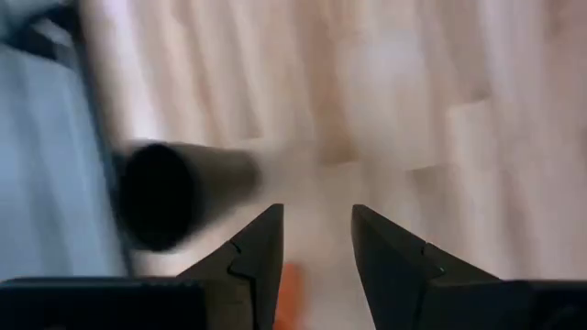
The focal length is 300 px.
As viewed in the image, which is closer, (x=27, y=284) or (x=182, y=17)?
(x=27, y=284)

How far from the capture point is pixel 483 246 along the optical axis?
0.886 feet

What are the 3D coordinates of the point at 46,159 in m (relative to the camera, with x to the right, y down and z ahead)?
(-0.336, -0.012, 0.396)

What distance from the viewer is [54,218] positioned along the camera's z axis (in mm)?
401

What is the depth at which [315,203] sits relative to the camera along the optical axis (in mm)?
306

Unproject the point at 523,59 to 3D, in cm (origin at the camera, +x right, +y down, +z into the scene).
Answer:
(19.4, -9.2, 25.0)

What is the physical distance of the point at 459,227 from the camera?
0.898 feet

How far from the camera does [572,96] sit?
243 millimetres

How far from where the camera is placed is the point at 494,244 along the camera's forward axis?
26.8 cm

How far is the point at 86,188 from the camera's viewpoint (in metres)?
0.381

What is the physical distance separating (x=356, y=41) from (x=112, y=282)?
294mm

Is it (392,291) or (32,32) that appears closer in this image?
(392,291)

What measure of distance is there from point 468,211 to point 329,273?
0.146m

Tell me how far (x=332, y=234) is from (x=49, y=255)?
39.7 cm

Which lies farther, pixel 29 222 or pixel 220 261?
pixel 29 222

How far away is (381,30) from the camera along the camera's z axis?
0.277 meters

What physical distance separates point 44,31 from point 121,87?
104mm

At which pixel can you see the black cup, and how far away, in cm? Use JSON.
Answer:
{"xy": [174, 192], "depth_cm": 25.5}
